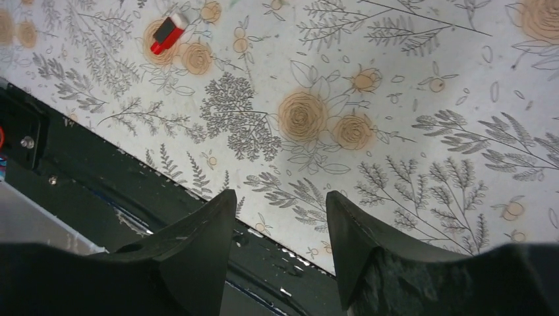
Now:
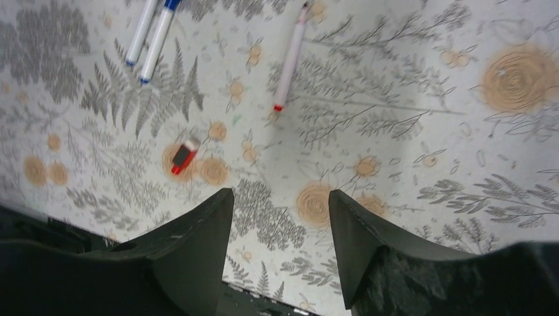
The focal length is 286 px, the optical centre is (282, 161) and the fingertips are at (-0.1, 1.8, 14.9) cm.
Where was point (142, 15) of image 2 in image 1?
out of view
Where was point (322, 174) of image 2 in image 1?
[314, 80]
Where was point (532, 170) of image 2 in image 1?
[548, 115]
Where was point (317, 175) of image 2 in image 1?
[308, 81]
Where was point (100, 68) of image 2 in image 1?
out of view
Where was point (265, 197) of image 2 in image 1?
[246, 97]
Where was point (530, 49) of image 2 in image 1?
out of view
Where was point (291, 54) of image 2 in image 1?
out of view
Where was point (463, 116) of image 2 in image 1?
[488, 38]
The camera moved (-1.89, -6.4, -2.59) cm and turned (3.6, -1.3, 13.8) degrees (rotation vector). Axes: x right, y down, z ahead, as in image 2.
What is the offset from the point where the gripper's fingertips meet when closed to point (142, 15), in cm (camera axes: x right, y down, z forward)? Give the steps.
Same point in image 1: out of view, so can't triangulate
Depth by eye: about 26.4 cm
Right of the camera: about -13.1 cm
Down from the camera: about -13.7 cm
Offset = (right, down, depth) - fingertips = (-13.1, -13.7, 26.4) - (-0.1, 1.8, 14.9) = (-13.0, -15.5, 11.5) cm
Would closing now pinch that exact spot? no
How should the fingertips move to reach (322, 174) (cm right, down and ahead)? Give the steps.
Same point in image 1: (314, 80)
Lens distortion: small
With the camera's turn undone = (314, 80) rotated by (-3.6, 1.3, -13.8) degrees = (302, 93)
Disparity in y = 93 - 174 = -81 px
Pixels from centre = 93 - 161 = -68 px
Depth = (focal length * move down - pixels from centre * move ahead) / disparity = (286 * (-6.4) - (-68) * (-2.59)) / (-81) = (-1830.4 - 176.12) / (-81) = -2006.52 / (-81) = 24.8 cm
Right of the camera = (x - centre x) * depth / focal length = (322 - 282) * 24.8 / 286 = 3.5 cm
Down from the camera = (y - centre y) * depth / focal length = (174 - 161) * 24.8 / 286 = 1.1 cm
Offset = (right, down, depth) - fingertips = (3.5, 1.1, 24.8) - (-0.1, 1.8, 14.9) = (3.6, -0.7, 9.9) cm
Would closing now pinch that exact spot? no
